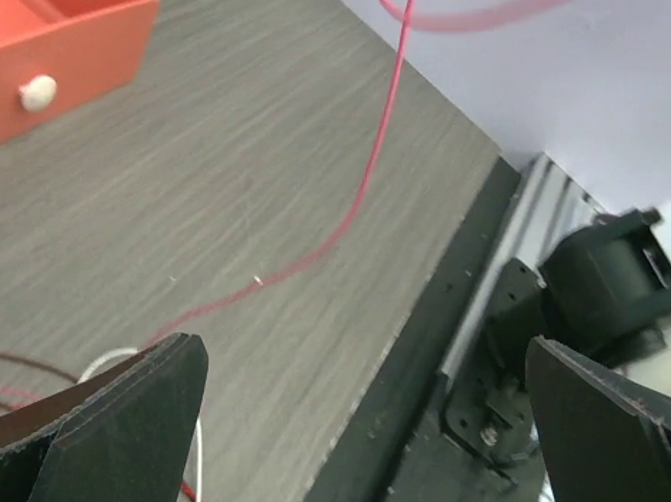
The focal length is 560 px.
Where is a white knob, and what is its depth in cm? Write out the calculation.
Location: (36, 96)
Edges: (21, 105), (56, 82)
Span in the image = sqrt((56 - 21)**2 + (105 - 82)**2) = 42 px
Physical span ~ 2.1 cm
Distance from the camera = focal length * physical span / span in the image = 560 * 2.1 / 42 = 28.0 cm
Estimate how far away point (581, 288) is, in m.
0.341
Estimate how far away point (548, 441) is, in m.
0.132
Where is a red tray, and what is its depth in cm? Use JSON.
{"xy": [16, 12], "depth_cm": 35.5}
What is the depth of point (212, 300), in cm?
33.1
